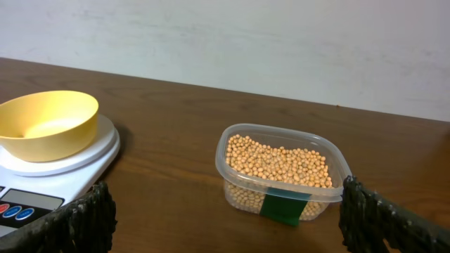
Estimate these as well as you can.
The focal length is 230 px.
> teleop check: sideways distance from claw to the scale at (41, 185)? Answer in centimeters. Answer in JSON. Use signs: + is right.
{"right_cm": -21.0}
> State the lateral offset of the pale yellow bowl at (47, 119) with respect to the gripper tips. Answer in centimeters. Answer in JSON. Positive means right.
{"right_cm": -25.5}
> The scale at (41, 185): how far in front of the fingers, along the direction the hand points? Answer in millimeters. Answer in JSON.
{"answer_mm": 134}
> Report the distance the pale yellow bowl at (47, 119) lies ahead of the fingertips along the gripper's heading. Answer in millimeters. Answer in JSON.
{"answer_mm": 227}
